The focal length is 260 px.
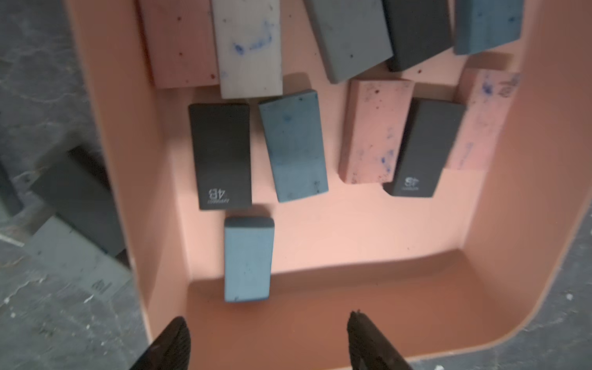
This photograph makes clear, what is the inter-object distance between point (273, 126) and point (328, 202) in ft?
0.168

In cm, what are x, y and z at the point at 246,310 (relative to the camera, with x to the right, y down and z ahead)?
(-2.7, 6.3, 13.8)

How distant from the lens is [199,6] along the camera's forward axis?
0.089 metres

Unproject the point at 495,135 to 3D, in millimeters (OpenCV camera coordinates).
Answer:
(96, -22, 138)

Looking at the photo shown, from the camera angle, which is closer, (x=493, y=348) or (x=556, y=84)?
(x=556, y=84)

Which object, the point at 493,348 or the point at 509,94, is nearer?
the point at 509,94

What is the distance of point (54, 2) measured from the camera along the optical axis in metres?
0.086

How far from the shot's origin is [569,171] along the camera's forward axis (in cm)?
12.7

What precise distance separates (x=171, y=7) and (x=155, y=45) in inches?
0.52

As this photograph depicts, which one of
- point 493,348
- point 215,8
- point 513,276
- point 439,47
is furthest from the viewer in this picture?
point 493,348

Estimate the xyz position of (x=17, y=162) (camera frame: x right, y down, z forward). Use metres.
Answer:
(-0.120, -0.009, 0.101)

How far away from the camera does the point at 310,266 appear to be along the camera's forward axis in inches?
6.04

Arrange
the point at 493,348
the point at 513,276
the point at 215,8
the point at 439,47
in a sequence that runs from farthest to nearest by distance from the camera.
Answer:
the point at 493,348, the point at 513,276, the point at 439,47, the point at 215,8

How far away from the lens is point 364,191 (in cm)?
14.2

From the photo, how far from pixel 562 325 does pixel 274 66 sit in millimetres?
299

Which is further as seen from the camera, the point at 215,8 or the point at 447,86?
the point at 447,86

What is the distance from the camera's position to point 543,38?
0.417 feet

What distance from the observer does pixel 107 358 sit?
14.8 cm

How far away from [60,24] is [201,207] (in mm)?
83

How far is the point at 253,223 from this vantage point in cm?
12.8

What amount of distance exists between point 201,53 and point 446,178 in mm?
135

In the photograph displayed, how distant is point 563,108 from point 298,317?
14.9 centimetres

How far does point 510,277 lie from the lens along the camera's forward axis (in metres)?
0.148
